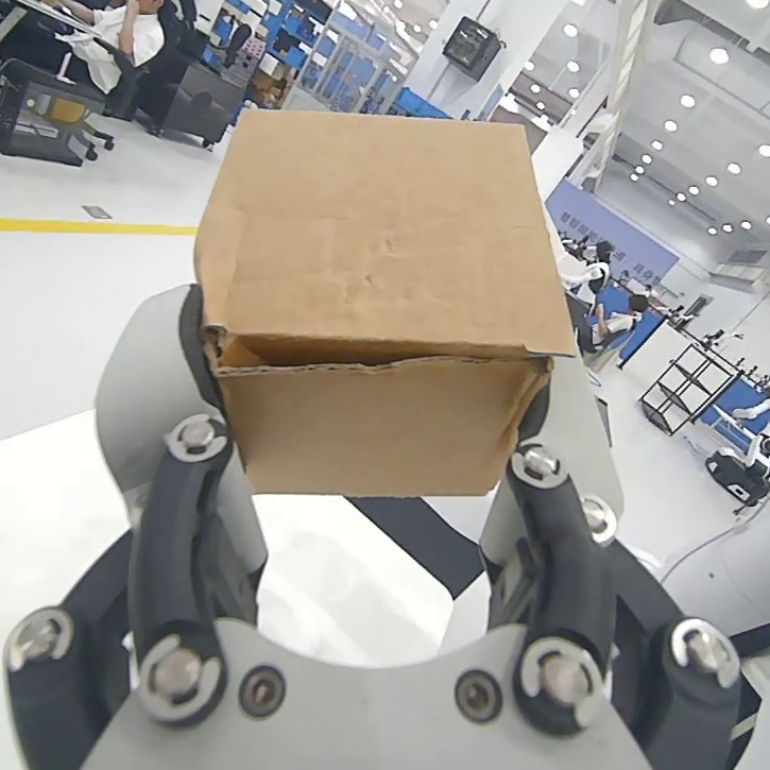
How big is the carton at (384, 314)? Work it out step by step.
Actual span ≈ 10.2 cm
Edge pixels: (384, 117), (384, 495)
Span in pixels = 495 - 117 = 378 px
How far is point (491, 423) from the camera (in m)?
0.117
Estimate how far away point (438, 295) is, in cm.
10.2
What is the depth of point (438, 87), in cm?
724.4
